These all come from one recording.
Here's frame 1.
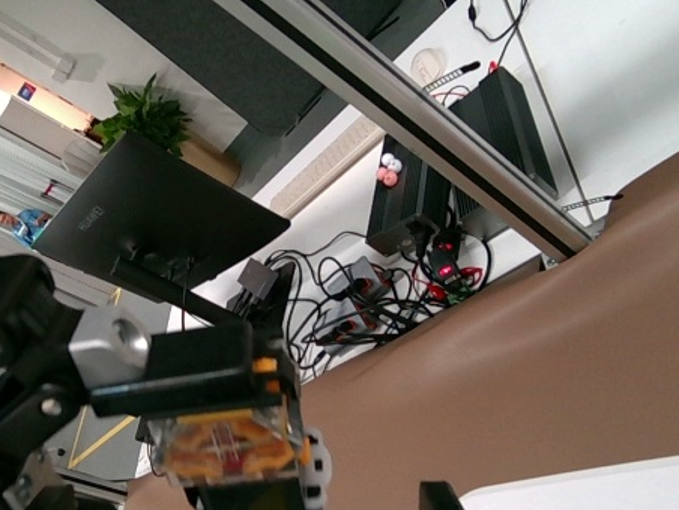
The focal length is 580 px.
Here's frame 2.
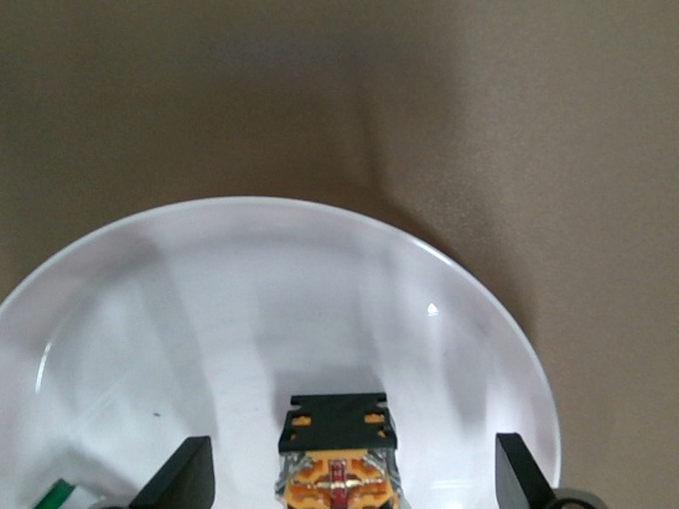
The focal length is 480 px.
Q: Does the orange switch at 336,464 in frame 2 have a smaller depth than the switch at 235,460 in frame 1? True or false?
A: True.
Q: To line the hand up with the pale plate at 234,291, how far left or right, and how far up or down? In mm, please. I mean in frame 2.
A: Left 34 mm; up 55 mm.
